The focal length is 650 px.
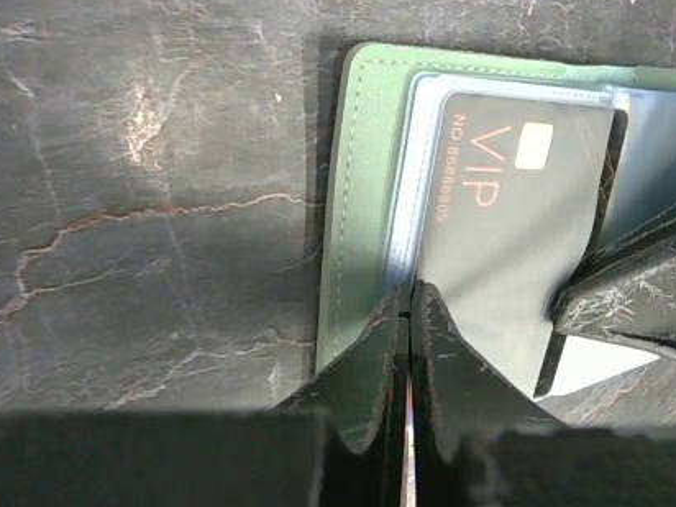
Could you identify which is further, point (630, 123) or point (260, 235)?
point (630, 123)

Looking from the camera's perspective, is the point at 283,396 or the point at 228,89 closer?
the point at 228,89

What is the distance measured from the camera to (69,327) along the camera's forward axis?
0.118 metres

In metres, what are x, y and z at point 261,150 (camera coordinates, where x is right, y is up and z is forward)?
(-0.015, 0.020, 0.127)

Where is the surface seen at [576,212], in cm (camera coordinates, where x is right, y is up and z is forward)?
(6.4, 1.1, 16.7)

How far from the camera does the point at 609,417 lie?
23.5cm

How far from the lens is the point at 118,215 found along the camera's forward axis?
0.382ft

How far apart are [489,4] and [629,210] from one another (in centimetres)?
7.7

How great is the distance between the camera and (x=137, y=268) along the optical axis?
0.121 metres

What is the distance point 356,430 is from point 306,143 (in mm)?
72

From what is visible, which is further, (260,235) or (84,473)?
(260,235)

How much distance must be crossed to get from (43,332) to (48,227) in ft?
0.060

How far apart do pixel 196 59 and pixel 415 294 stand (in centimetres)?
6.5

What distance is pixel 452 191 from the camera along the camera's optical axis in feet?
0.481

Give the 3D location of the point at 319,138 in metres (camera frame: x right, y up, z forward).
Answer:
(-0.004, 0.024, 0.133)

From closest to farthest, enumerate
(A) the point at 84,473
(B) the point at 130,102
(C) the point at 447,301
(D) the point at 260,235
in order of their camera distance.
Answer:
1. (A) the point at 84,473
2. (B) the point at 130,102
3. (D) the point at 260,235
4. (C) the point at 447,301

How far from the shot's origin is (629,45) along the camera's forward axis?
7.03 inches

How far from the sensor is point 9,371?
0.115m

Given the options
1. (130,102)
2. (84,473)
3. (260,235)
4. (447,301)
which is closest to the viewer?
(84,473)

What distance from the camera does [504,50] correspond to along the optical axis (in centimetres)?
15.3

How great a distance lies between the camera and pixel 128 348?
0.125m

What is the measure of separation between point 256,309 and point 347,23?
2.41 inches

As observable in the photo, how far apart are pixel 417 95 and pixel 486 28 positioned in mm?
31
